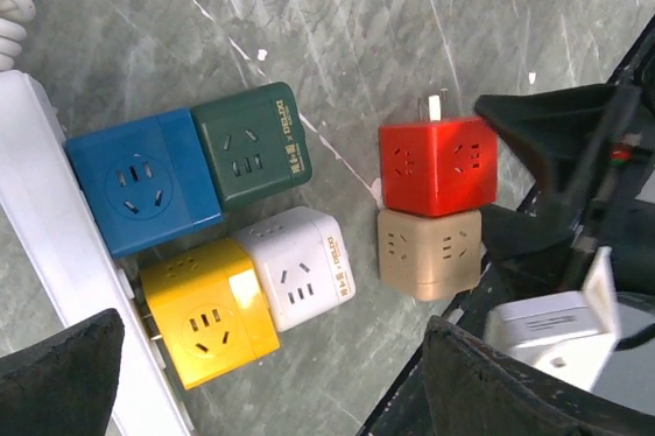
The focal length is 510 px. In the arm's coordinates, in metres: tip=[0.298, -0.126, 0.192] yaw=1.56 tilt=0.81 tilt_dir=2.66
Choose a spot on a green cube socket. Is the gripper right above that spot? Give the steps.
Green cube socket: at (248, 124)
Going straight down, the gripper lands at: (157, 240)
Offset right in the image ~ 0.037 m
Offset up in the image ~ 0.067 m
Image right, in the arm's axes = (cos(yaw), sin(yaw)) = (cos(1.56), sin(1.56)) = (0.011, 1.000)
Image up, in the arm's axes = (-sin(yaw), cos(yaw)) = (-1.000, 0.011)
Move = offset right * image right + offset up * image up = 0.037 * (0.011, 1.000) + 0.067 * (-1.000, 0.011) = (-0.067, 0.038) m
New position = tip + move = (0.298, -0.126) + (-0.067, 0.038) = (0.231, -0.088) m
Length of the move = sqrt((-0.067)**2 + 0.038**2) = 0.077 m
Lined up (within 0.02 m)? 0.077 >= 0.02, so no
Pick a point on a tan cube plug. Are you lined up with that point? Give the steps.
Tan cube plug: at (427, 246)
Going straight down, the gripper lands at: (157, 240)
Offset right in the image ~ 0.169 m
Offset up in the image ~ -0.005 m
Image right, in the arm's axes = (cos(yaw), sin(yaw)) = (cos(1.56), sin(1.56)) = (0.011, 1.000)
Image up, in the arm's axes = (-sin(yaw), cos(yaw)) = (-1.000, 0.011)
Move = offset right * image right + offset up * image up = 0.169 * (0.011, 1.000) + (-0.005) * (-1.000, 0.011) = (0.007, 0.169) m
New position = tip + move = (0.298, -0.126) + (0.007, 0.169) = (0.305, 0.043) m
Length of the move = sqrt(0.007**2 + 0.169**2) = 0.169 m
Lined up (within 0.02 m)? 0.169 >= 0.02, so no
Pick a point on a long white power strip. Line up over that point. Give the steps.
Long white power strip: at (5, 112)
Going straight down, the gripper lands at: (157, 240)
Offset right in the image ~ -0.073 m
Offset up in the image ~ 0.065 m
Image right, in the arm's axes = (cos(yaw), sin(yaw)) = (cos(1.56), sin(1.56)) = (0.011, 1.000)
Image up, in the arm's axes = (-sin(yaw), cos(yaw)) = (-1.000, 0.011)
Move = offset right * image right + offset up * image up = -0.073 * (0.011, 1.000) + 0.065 * (-1.000, 0.011) = (-0.066, -0.072) m
New position = tip + move = (0.298, -0.126) + (-0.066, -0.072) = (0.232, -0.198) m
Length of the move = sqrt((-0.066)**2 + (-0.072)**2) = 0.098 m
Lined up already (within 0.02 m)? 0.098 >= 0.02, so no
